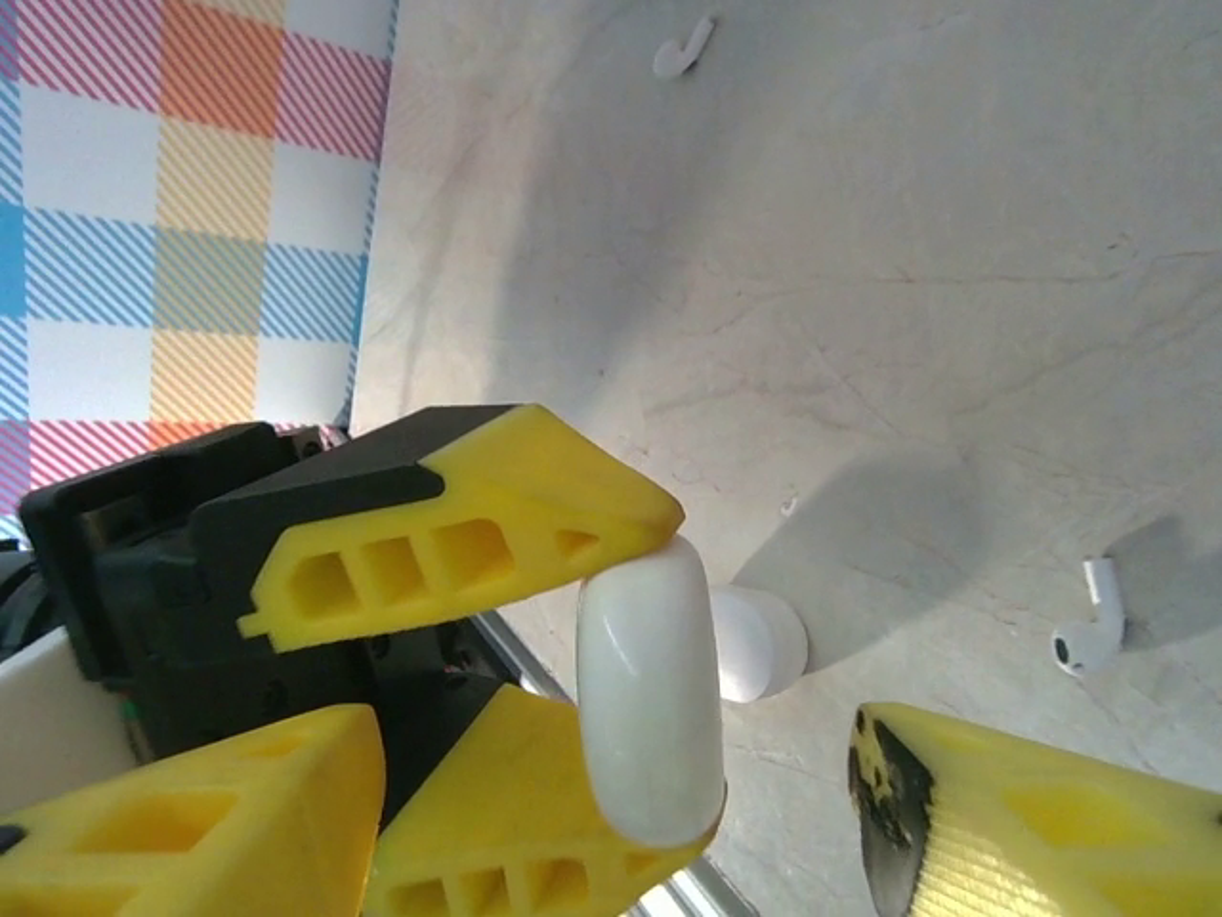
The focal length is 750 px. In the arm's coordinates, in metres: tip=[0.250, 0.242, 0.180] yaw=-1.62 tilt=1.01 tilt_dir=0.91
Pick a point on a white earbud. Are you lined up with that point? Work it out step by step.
White earbud: at (1083, 644)
Going straight down, the gripper lands at: (685, 725)
Gap right in the picture ~ -0.007 m (measured parallel to the ground, though from here the point appears right of the landing spot)
Gap up in the picture ~ -0.009 m (measured parallel to the ground, though from here the point appears above the landing spot)
Picture right, in the arm's axes = (cos(yaw), sin(yaw)) = (cos(-1.62), sin(-1.62)) = (-0.049, -0.999)
Picture up, in the arm's axes = (-sin(yaw), cos(yaw)) = (0.999, -0.049)
Move = gap right * picture right + gap up * picture up = -0.007 * (-0.049, -0.999) + (-0.009) * (0.999, -0.049) = (-0.009, 0.007) m
Goal = tip + move = (0.250, 0.242) + (-0.009, 0.007) = (0.241, 0.249) m
Length of the move = sqrt((-0.009)**2 + 0.007**2) = 0.011 m
Lined up (within 0.02 m)? 0.011 < 0.02, so yes
